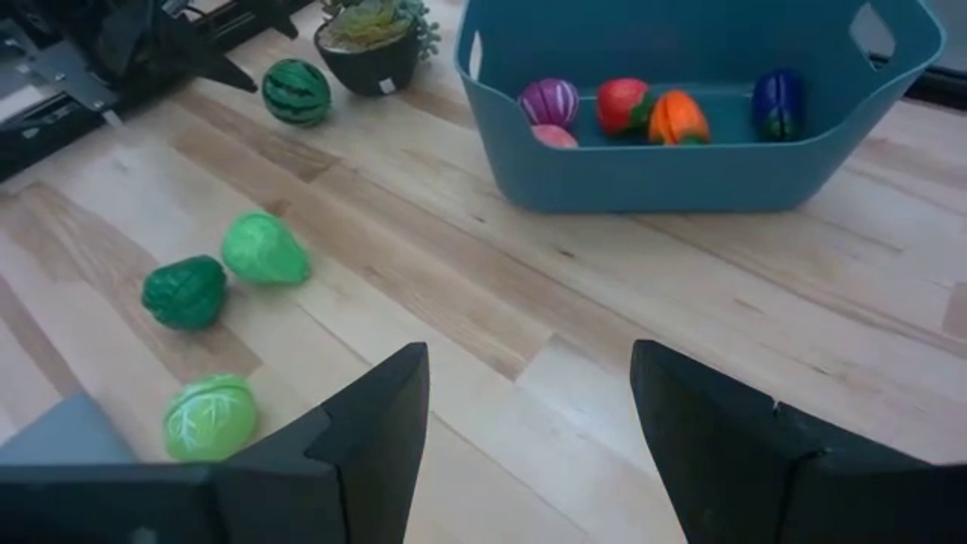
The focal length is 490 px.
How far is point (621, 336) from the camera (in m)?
0.31
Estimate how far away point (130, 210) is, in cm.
44.6
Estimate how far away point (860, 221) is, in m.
0.34
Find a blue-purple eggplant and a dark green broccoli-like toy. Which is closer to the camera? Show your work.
Blue-purple eggplant: at (777, 95), depth: about 38.8 cm
Dark green broccoli-like toy: at (186, 287), depth: about 33.0 cm
Depths: 33.0 < 38.8
Answer: dark green broccoli-like toy
